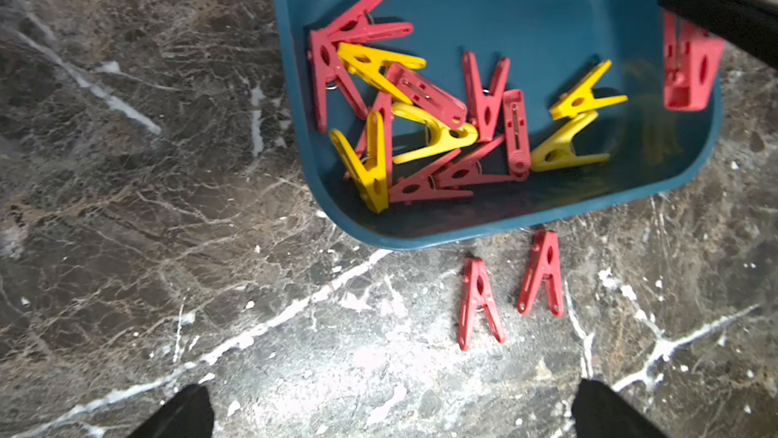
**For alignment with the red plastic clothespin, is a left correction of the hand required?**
No.

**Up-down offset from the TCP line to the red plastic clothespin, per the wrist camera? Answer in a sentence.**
The vertical component of the red plastic clothespin's offset from the gripper axis, in the wrist image, is 0.057 metres up.

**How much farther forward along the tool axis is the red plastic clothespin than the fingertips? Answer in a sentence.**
To be level with the red plastic clothespin, the gripper must still advance 0.106 metres.

